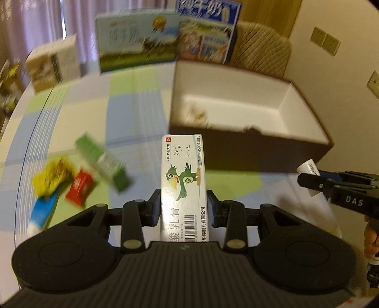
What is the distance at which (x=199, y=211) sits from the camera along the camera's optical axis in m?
0.133

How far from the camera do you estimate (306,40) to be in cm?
62.6

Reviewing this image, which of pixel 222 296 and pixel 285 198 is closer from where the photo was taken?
pixel 222 296

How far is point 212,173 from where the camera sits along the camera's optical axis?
0.339m

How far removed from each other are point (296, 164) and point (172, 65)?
1.712ft

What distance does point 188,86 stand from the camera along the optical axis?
0.456 meters

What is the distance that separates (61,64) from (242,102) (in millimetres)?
581

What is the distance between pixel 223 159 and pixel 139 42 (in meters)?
0.460

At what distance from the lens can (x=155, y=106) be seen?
43.8cm

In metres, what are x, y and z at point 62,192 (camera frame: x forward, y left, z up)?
(0.265, 0.228, -0.077)

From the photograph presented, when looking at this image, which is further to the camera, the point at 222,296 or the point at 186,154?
the point at 186,154

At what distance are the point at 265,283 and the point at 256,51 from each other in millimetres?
889

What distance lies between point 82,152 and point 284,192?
40.7cm

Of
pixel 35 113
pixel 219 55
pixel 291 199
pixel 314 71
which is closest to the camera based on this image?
pixel 291 199

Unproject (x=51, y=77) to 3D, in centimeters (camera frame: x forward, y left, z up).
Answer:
(41.5, 43.1, 23.7)

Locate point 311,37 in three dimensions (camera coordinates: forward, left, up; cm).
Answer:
(58.8, -64.9, 58.4)

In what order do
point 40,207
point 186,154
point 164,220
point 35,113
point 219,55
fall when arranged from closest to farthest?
point 164,220 < point 186,154 < point 40,207 < point 35,113 < point 219,55

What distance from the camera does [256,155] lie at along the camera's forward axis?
0.299 m

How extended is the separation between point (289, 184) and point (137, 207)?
0.366 meters

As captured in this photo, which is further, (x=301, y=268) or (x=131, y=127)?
(x=131, y=127)

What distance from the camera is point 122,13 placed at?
0.393 metres

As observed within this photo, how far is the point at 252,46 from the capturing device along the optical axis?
2.208 feet

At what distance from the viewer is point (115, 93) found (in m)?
0.454
